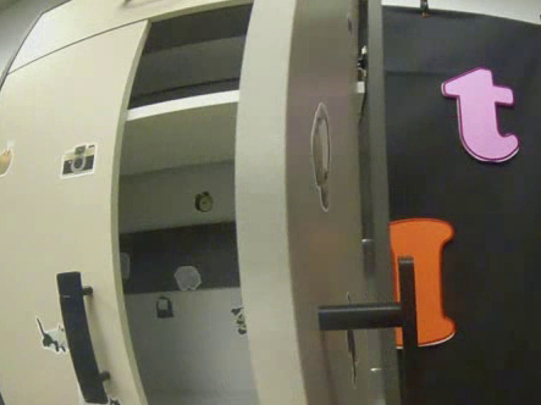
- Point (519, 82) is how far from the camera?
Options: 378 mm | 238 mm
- 378 mm
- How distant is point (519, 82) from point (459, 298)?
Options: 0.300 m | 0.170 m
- 0.300 m
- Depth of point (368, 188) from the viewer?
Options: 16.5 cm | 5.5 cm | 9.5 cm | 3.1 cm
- 16.5 cm
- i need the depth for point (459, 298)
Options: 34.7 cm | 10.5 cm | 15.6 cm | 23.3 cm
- 34.7 cm
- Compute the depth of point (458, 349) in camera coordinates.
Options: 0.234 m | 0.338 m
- 0.338 m
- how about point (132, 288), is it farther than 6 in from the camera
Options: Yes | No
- Yes
